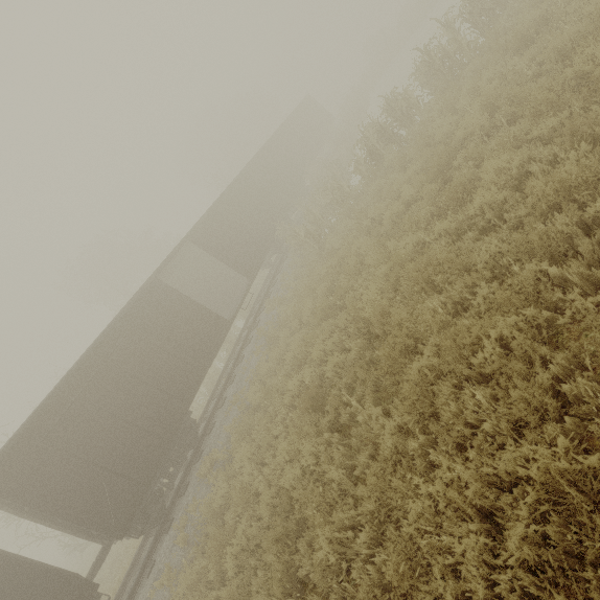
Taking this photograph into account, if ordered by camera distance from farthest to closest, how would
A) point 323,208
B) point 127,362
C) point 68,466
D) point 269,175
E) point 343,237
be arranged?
point 269,175 → point 323,208 → point 343,237 → point 127,362 → point 68,466

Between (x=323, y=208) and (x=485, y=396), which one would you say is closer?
(x=485, y=396)

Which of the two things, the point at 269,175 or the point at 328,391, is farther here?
the point at 269,175

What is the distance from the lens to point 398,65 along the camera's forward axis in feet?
106

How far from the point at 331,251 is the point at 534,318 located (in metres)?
9.10

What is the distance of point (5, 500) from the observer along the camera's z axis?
8355 millimetres

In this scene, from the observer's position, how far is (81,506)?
8455 mm

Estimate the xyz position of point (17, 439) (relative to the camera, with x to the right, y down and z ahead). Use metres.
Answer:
(-7.21, 3.57, 8.48)

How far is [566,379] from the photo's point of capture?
128 inches

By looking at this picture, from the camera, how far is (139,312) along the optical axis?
12.2 metres

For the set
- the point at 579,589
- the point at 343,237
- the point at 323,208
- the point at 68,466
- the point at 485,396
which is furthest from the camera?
the point at 323,208

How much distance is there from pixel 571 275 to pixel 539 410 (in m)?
1.65

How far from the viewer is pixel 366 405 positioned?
5451 millimetres

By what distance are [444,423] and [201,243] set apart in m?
13.9

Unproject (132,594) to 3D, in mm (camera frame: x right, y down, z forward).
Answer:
(-4476, 7855, 8690)

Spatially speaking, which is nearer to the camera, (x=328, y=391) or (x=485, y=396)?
(x=485, y=396)

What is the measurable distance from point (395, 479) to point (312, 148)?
1116 inches

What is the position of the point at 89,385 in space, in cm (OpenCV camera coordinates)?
(-635, 258, 1005)

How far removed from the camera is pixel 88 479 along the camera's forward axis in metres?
8.83

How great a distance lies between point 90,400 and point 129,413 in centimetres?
113

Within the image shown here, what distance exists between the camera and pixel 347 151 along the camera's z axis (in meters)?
23.1

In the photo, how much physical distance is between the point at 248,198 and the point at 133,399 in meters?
13.0
